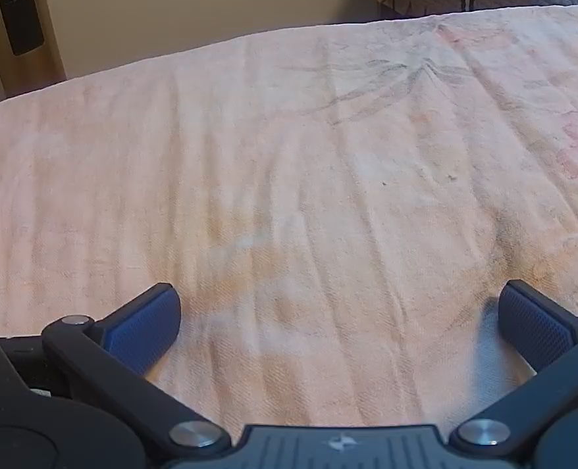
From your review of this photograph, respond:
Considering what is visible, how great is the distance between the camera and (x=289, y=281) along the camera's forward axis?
0.484ft

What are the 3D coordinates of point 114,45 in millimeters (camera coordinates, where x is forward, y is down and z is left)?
(1042, -426, 418)

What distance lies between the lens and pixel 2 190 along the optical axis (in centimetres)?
18.8

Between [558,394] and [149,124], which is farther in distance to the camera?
[149,124]

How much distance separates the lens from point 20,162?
20.2cm

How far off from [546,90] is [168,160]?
0.186 m

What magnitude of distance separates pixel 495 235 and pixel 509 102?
0.305 ft

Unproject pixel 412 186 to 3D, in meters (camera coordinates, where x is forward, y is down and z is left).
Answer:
(0.174, -0.017, -0.045)

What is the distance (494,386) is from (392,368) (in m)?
0.027

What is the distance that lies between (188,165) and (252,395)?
0.102 metres

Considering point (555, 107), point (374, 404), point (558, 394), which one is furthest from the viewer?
point (555, 107)

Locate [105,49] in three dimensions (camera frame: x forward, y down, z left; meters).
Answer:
(1.042, -0.417, 0.439)

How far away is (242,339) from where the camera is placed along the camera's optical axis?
0.439ft

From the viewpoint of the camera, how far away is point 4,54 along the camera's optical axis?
76.0cm

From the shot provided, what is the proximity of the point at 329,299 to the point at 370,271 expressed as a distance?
1.6 cm

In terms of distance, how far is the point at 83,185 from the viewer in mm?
186

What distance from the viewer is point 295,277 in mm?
148

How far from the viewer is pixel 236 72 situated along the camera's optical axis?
0.804 feet

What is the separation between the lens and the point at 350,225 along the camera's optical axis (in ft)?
0.534

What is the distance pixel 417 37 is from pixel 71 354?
261 millimetres

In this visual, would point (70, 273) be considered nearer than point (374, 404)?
No

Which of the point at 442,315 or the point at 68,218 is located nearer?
the point at 442,315

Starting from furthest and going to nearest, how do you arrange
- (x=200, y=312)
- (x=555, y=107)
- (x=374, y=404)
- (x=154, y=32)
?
1. (x=154, y=32)
2. (x=555, y=107)
3. (x=200, y=312)
4. (x=374, y=404)
